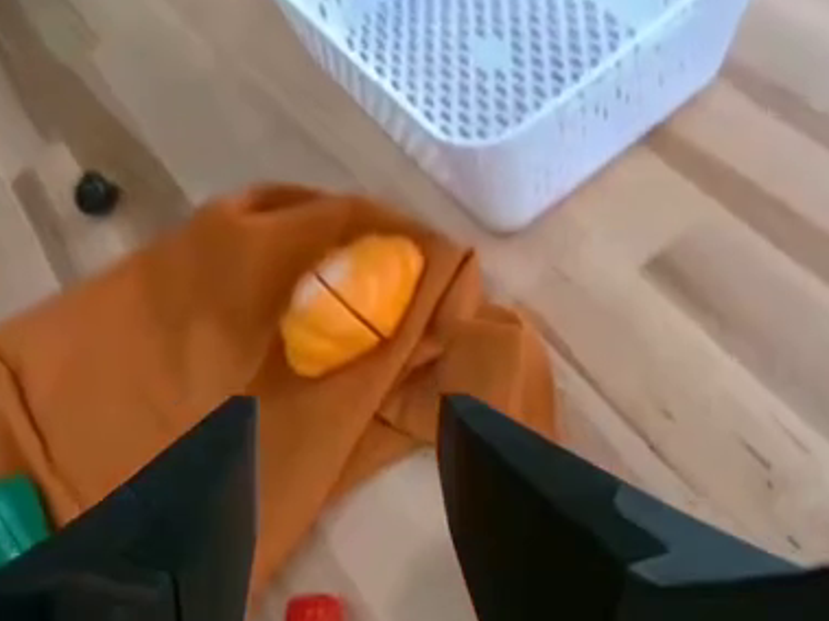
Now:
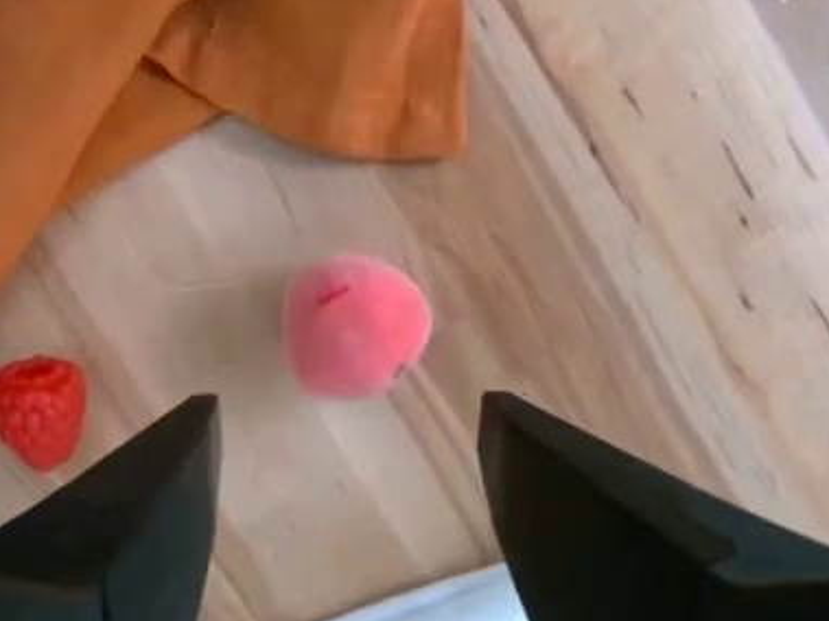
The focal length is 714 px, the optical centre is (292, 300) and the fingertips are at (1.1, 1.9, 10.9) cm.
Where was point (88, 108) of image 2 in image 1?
[347, 442]
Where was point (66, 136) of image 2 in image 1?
[335, 458]
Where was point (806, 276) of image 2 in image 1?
out of view
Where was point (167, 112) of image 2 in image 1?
[389, 444]
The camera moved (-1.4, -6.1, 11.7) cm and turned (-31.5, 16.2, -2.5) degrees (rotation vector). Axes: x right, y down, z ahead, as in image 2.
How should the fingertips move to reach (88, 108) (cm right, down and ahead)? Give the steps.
Match in image 1: (347, 442)
Lens distortion: small
Without the rotation = (347, 442) rotated by (31.5, -16.2, 2.5) degrees = (138, 30)
Shift in y = 30 - 108 = -78 px
Pixels from centre = 30 - 300 = -270 px
Depth = (focal length · move down - pixels from centre · move ahead) / shift = (714 · (-6.1) - (-270) · 11.7) / (-78) = (-4355.4 - (-3159)) / (-78) = -1196.4 / (-78) = 15.3 cm
Right of the camera = (x - centre x) · depth / focal length = (88 - 292) · 15.3 / 714 = -4.4 cm
Down from the camera = (y - centre y) · depth / focal length = (108 - 300) · 15.3 / 714 = -4.1 cm
Offset = (right, down, depth) - fingertips = (-4.4, -4.1, 15.3) - (1.1, 1.9, 10.9) = (-5.5, -6.0, 4.4) cm
Would closing now pinch that exact spot? no
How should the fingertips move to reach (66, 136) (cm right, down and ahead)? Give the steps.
Match in image 1: (335, 458)
Lens distortion: small
Without the rotation = (335, 458) rotated by (31.5, -16.2, 2.5) degrees = (125, 47)
Shift in y = 47 - 136 = -89 px
Pixels from centre = 47 - 300 = -253 px
Depth = (focal length · move down - pixels from centre · move ahead) / shift = (714 · (-6.1) - (-253) · 11.7) / (-89) = (-4355.4 - (-2960.1)) / (-89) = -1395.3 / (-89) = 15.7 cm
Right of the camera = (x - centre x) · depth / focal length = (66 - 292) · 15.7 / 714 = -5.0 cm
Down from the camera = (y - centre y) · depth / focal length = (136 - 300) · 15.7 / 714 = -3.6 cm
Offset = (right, down, depth) - fingertips = (-5.0, -3.6, 15.7) - (1.1, 1.9, 10.9) = (-6.1, -5.5, 4.8) cm
Would closing now pinch that exact spot? no
